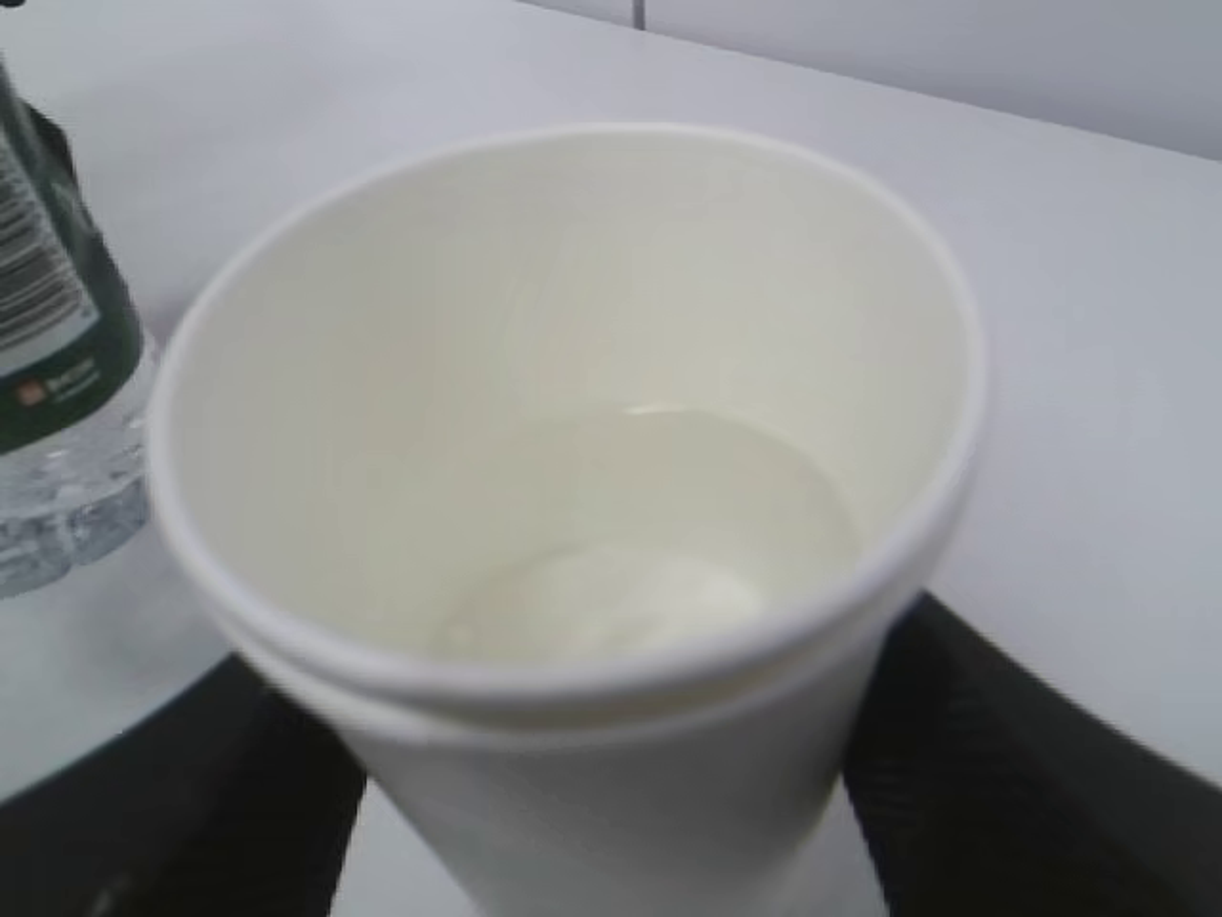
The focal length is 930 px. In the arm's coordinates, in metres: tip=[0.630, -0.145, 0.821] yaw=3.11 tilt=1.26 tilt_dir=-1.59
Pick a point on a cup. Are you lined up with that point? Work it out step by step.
Cup: at (573, 480)
Spot straight below the gripper: (609, 829)
Offset right in the picture ≈ -0.004 m
Offset up in the picture ≈ 0.019 m
Picture right, in the arm's axes = (cos(yaw), sin(yaw)) = (cos(3.11), sin(3.11)) = (-1.000, 0.032)
Picture up, in the arm's axes = (-sin(yaw), cos(yaw)) = (-0.032, -1.000)
Move = offset right × picture right + offset up × picture up = -0.004 × (-1.000, 0.032) + 0.019 × (-0.032, -1.000) = (0.003, -0.019) m
New position = tip + move = (0.630, -0.145) + (0.003, -0.019) = (0.633, -0.164) m
Distance to move = √(0.003² + (-0.019)²) = 0.019 m
Lined up (within 0.02 m)? 0.019 < 0.02, so yes
